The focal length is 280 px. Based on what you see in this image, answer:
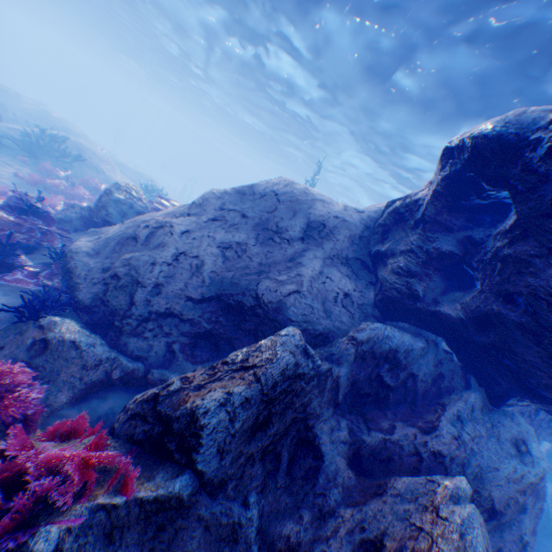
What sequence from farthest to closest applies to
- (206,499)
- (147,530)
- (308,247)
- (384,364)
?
(308,247)
(384,364)
(206,499)
(147,530)

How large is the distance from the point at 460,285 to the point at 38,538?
19.4 ft

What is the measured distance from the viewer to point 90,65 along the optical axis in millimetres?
65500

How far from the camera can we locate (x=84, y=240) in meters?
6.12

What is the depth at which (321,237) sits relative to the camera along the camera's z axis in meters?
5.39

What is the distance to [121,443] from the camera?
9.35 feet

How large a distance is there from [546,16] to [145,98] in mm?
77954

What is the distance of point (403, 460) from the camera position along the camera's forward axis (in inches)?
141

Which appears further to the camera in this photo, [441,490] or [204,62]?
[204,62]

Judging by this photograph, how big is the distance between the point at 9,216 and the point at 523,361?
9077mm

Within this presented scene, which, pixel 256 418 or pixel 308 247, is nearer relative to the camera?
pixel 256 418

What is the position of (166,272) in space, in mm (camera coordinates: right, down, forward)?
(-1924, -68, 4828)

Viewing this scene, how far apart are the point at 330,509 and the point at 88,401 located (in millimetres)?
3429

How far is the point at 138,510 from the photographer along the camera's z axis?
88.7 inches

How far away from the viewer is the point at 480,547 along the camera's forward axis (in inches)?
88.3

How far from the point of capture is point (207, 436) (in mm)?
2561

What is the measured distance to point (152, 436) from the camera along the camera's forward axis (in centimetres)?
283

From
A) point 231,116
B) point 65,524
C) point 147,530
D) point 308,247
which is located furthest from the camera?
point 231,116

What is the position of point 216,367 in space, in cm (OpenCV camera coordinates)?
(-71, 108, 325)

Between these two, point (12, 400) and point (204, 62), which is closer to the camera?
point (12, 400)

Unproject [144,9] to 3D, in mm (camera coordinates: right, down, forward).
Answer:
(-9137, -18543, 19172)

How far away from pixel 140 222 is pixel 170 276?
210 centimetres

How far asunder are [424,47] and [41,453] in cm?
1339
